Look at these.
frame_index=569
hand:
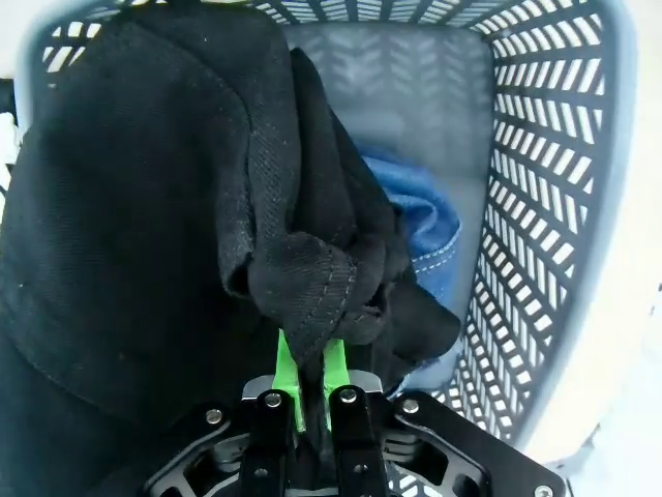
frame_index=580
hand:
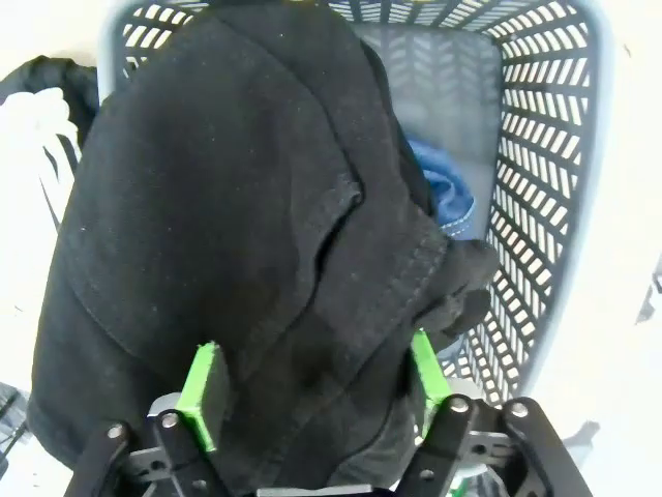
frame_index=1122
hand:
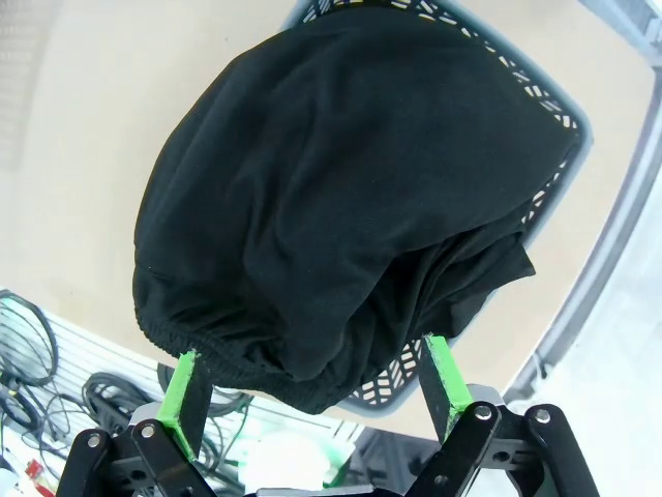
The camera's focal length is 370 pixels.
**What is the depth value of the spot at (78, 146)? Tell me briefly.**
The depth of the spot at (78, 146) is 34.1 cm.

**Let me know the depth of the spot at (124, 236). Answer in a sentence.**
Measured from the camera, the spot at (124, 236) is 38.1 cm away.

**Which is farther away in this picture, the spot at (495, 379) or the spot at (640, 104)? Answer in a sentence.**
Between the spot at (495, 379) and the spot at (640, 104), the more distant from the lens is the spot at (495, 379).

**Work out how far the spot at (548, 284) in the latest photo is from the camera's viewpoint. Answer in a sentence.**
The spot at (548, 284) in the latest photo is at a depth of 40.4 cm.

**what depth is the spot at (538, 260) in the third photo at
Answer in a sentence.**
The z-distance from the camera to the spot at (538, 260) in the third photo is 39.2 cm.

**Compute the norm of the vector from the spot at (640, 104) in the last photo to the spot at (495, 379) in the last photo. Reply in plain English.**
Straight-line distance, the spot at (640, 104) in the last photo to the spot at (495, 379) in the last photo: 40.9 cm.

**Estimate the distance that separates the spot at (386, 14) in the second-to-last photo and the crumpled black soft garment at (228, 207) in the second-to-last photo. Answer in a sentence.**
The straight-line distance between the spot at (386, 14) in the second-to-last photo and the crumpled black soft garment at (228, 207) in the second-to-last photo is 15.5 cm.

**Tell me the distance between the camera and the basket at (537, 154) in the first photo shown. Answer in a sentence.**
The range from the camera to the basket at (537, 154) in the first photo shown is 15.3 cm.

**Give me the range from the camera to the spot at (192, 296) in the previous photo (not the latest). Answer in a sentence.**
The picture puts the spot at (192, 296) in the previous photo (not the latest) at a depth of 12.3 cm.

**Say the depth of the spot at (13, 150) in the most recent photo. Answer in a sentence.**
Seen from the camera, the spot at (13, 150) in the most recent photo lies at a depth of 33.6 cm.

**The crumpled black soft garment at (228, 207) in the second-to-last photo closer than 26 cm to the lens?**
yes

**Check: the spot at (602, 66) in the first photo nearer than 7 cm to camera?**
no

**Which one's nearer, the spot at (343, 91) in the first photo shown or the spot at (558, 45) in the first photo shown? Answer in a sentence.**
Depth-wise, of the spot at (343, 91) in the first photo shown and the spot at (558, 45) in the first photo shown, the nearer is the spot at (558, 45) in the first photo shown.

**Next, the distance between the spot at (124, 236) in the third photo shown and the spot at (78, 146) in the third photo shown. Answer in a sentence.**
The distance from the spot at (124, 236) in the third photo shown to the spot at (78, 146) in the third photo shown is 11.8 cm.

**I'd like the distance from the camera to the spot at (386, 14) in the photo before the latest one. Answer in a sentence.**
The depth of the spot at (386, 14) in the photo before the latest one is 18.7 cm.

